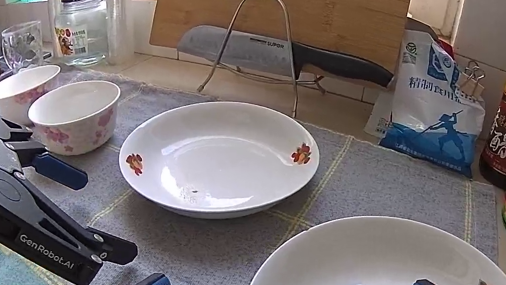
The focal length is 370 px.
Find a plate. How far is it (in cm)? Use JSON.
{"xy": [211, 158], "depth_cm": 35.1}
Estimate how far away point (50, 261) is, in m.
0.158
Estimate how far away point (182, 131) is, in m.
0.369
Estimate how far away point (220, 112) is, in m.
0.384
